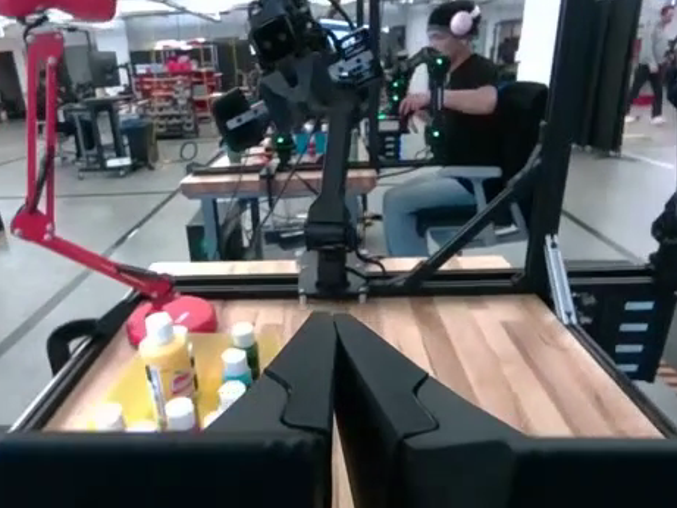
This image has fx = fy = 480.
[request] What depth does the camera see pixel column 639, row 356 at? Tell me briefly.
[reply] The depth at pixel column 639, row 356 is 0.92 metres.
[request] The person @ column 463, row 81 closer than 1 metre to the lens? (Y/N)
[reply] N
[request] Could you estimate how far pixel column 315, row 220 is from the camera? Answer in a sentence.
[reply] The camera's distance to pixel column 315, row 220 comes out to 0.84 metres.
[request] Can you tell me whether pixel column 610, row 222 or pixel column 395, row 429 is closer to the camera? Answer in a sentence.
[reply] Of pixel column 610, row 222 and pixel column 395, row 429, the one in front from the camera's view is pixel column 395, row 429.
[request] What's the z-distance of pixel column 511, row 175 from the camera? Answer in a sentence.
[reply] From the lens, pixel column 511, row 175 is about 2.21 metres away.
